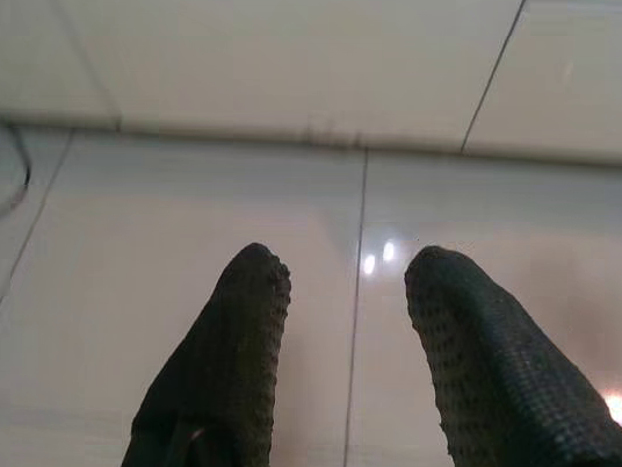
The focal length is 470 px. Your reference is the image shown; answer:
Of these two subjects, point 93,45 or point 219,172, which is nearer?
point 93,45

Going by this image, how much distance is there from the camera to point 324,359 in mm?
725

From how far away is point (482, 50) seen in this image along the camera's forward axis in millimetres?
617

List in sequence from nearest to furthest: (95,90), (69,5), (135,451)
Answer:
(135,451) < (69,5) < (95,90)

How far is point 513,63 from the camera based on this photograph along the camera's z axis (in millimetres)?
631

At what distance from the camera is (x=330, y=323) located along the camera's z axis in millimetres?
753

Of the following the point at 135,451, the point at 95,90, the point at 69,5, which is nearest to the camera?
the point at 135,451

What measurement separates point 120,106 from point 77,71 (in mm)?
87

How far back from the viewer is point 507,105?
2.322ft

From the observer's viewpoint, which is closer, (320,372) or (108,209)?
(320,372)

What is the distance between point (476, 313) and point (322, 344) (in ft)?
2.252

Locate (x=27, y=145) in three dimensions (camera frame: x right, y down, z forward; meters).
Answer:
(-0.567, -0.175, 0.935)

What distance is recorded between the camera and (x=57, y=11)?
633 millimetres

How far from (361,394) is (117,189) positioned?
0.575m

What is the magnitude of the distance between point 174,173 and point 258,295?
2.811 feet

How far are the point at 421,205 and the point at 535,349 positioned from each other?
824 millimetres

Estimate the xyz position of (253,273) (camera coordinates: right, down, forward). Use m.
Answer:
(-0.011, 0.008, 0.087)

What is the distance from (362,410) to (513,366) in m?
0.676

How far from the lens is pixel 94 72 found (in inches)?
29.01

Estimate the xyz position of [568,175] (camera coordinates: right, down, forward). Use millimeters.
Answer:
(484, -108, 881)

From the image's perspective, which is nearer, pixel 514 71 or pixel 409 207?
pixel 514 71

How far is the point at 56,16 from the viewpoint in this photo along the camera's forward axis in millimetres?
643

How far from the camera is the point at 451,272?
0.081 metres
